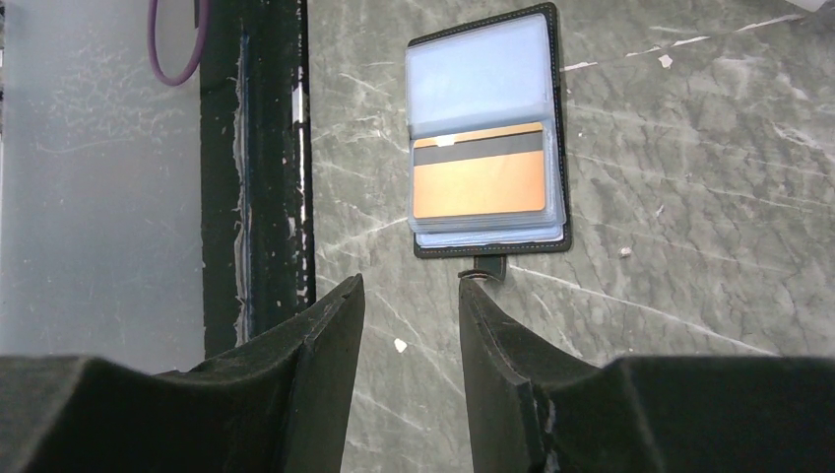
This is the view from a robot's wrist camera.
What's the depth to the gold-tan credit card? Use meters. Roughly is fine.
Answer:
approx. 0.27 metres
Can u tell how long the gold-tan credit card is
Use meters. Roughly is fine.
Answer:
approx. 0.08 metres
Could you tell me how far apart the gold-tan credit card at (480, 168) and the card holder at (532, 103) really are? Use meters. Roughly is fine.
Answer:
approx. 0.05 metres
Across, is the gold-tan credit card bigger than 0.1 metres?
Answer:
no
